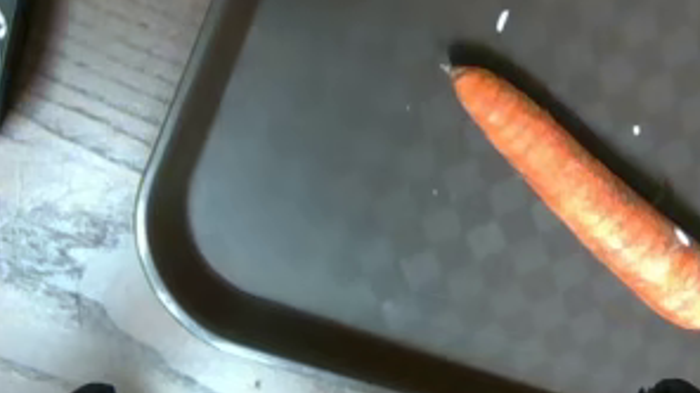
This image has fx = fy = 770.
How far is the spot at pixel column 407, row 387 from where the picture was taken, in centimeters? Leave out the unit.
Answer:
28.2
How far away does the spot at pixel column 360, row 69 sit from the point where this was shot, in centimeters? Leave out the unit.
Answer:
24.6
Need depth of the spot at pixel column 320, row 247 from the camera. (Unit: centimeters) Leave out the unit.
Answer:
26.3
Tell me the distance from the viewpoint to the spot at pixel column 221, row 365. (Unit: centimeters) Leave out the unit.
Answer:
27.5
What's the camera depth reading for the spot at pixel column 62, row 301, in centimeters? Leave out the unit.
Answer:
26.0
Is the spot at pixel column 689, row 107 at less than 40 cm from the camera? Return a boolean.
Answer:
true
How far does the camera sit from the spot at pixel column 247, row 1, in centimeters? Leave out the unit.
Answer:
23.4
